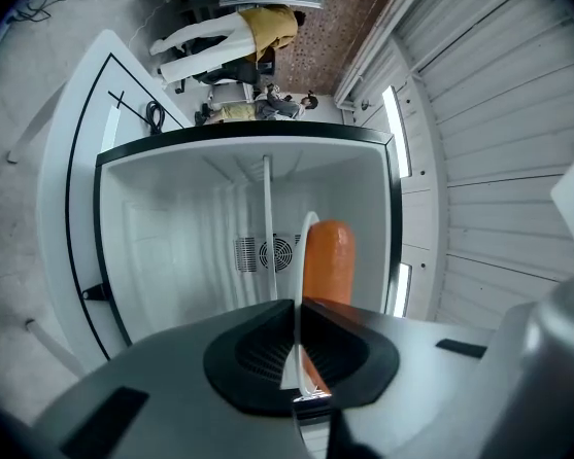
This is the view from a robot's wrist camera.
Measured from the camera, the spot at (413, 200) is 5.3 feet away.
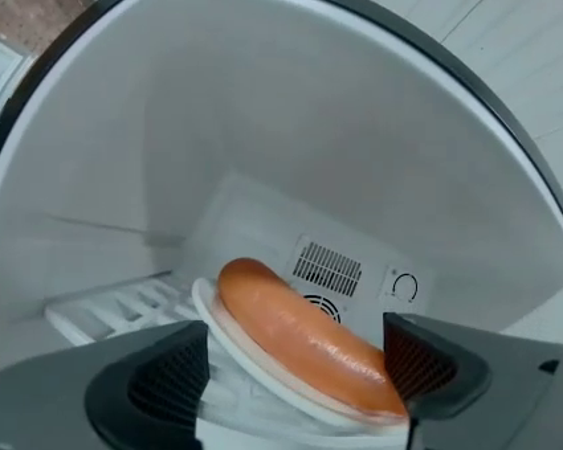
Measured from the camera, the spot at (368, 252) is 0.8 feet away.
